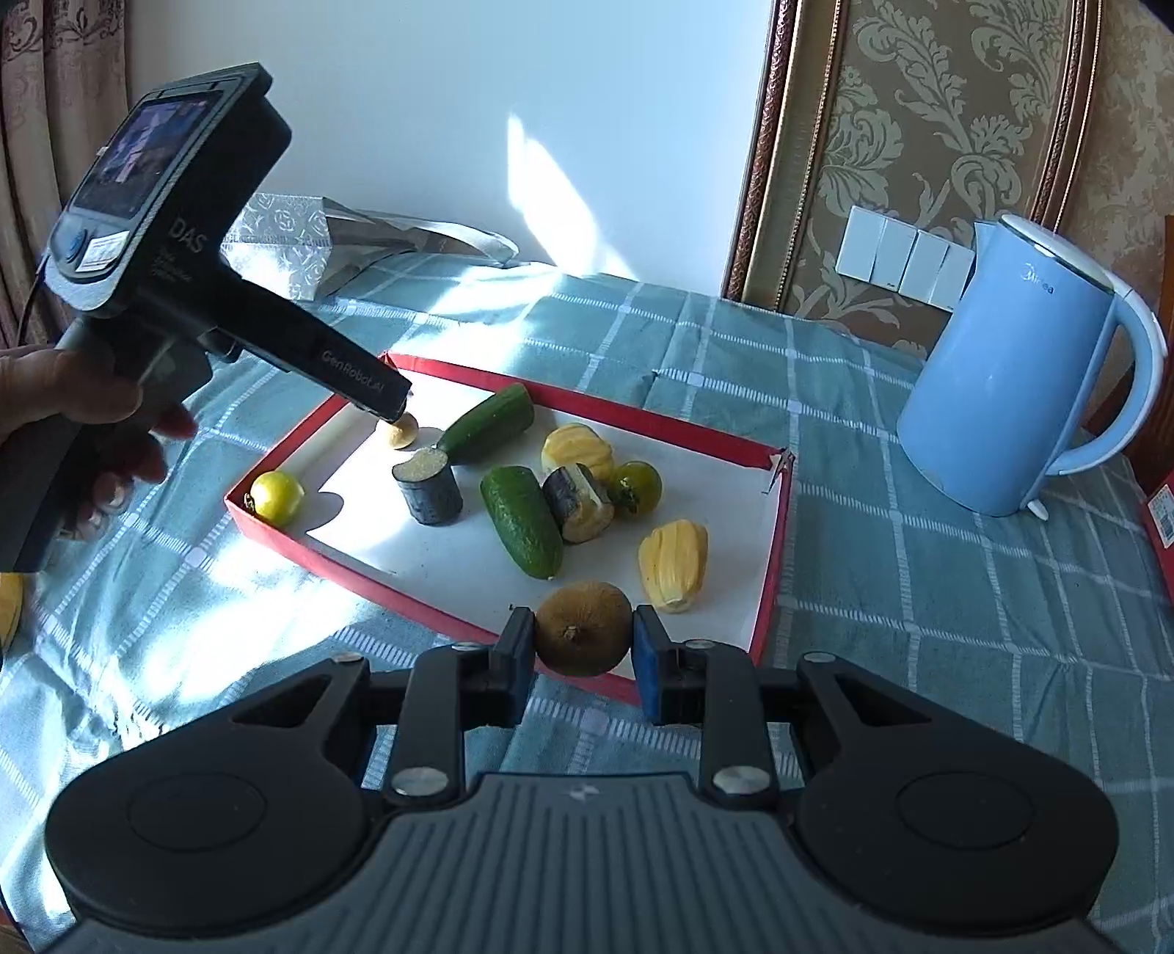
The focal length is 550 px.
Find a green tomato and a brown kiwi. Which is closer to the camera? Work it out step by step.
Green tomato: pixel (637, 484), depth ≈ 32.5 cm
Brown kiwi: pixel (583, 630), depth ≈ 13.4 cm
Comparison: 13.4 < 32.5
Closer to the camera: brown kiwi
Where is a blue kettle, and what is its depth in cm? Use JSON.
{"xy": [1012, 381], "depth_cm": 32.1}
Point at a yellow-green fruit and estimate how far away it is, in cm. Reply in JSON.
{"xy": [276, 495], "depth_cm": 29.8}
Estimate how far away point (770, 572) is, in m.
0.28
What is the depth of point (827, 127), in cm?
46.9
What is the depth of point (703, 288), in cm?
71.8
